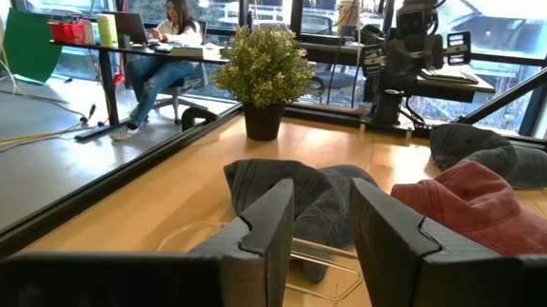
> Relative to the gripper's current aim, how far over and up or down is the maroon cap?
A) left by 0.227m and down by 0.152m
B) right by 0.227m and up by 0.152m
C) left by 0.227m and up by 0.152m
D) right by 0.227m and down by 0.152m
D) right by 0.227m and down by 0.152m
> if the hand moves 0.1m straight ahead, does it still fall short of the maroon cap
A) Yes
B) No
A) Yes
